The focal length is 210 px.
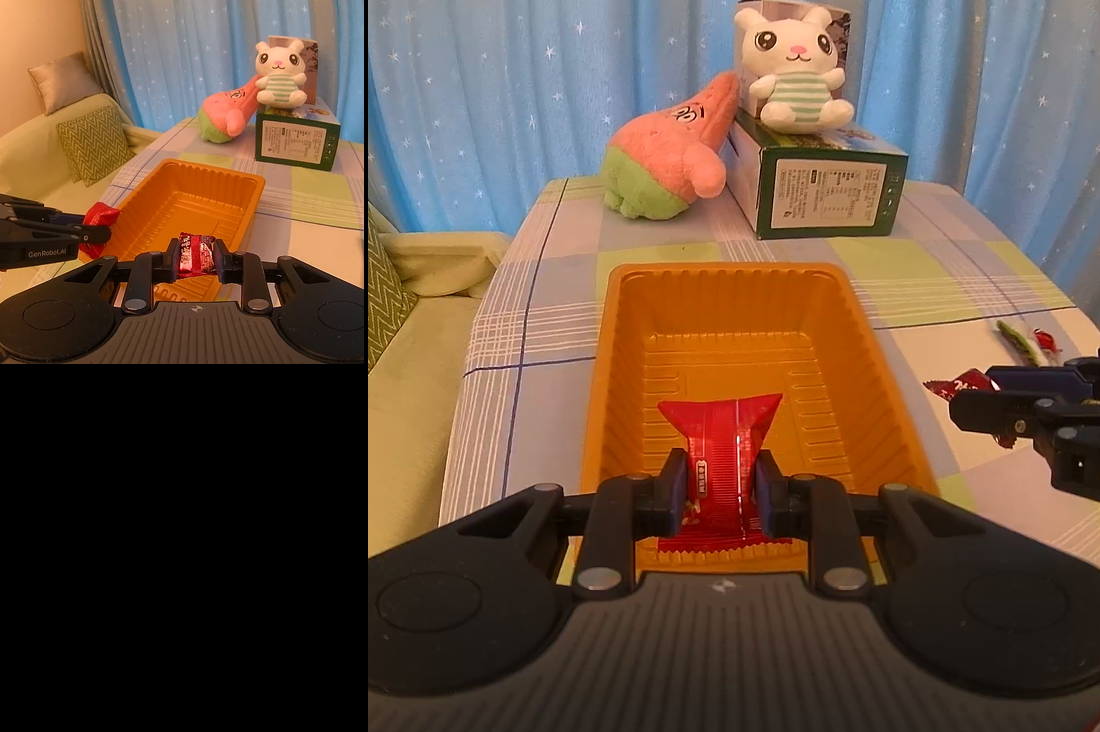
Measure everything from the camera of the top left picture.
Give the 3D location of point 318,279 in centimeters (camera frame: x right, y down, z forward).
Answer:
(5.3, 3.8, 6.3)

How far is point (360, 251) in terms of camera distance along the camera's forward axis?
25.3cm

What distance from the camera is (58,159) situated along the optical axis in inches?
44.92

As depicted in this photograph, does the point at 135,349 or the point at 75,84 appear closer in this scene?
the point at 135,349

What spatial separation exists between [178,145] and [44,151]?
3.035ft

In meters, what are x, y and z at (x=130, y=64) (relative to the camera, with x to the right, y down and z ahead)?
(-0.341, -0.749, 1.169)

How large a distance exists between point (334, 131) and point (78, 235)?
50.6 centimetres

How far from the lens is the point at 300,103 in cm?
39.2

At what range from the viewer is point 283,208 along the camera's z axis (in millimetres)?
371

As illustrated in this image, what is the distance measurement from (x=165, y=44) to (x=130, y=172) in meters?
0.801

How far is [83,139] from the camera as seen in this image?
1.099m

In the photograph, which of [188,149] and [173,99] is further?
[173,99]

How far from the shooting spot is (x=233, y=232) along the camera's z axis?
0.350m

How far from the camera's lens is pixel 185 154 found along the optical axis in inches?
22.94

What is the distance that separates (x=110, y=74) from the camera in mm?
1285

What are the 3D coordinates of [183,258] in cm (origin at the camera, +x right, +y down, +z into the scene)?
(0.1, 4.9, 12.9)

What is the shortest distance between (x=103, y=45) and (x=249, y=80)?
1047 millimetres

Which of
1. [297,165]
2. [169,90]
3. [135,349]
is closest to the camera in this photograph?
[135,349]

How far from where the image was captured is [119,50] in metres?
1.167

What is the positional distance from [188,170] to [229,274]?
0.338m

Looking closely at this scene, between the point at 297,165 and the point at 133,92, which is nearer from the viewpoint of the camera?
the point at 297,165

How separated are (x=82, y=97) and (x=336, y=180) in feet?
4.745

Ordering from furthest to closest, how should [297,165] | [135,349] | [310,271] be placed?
1. [297,165]
2. [310,271]
3. [135,349]
